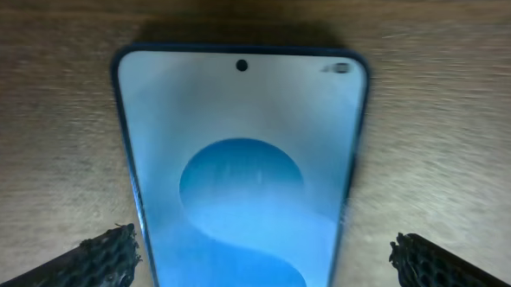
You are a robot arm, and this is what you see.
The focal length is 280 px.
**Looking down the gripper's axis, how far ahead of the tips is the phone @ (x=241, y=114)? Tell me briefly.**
Roughly 14 mm ahead of the tips.

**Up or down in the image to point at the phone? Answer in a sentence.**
The gripper should go up.

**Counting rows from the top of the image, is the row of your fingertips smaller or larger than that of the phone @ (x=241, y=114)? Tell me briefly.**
The row number is larger for the fingertips.

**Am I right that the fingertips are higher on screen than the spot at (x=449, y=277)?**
Yes.

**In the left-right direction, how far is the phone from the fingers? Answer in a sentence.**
My estimate is 9 mm to the left.

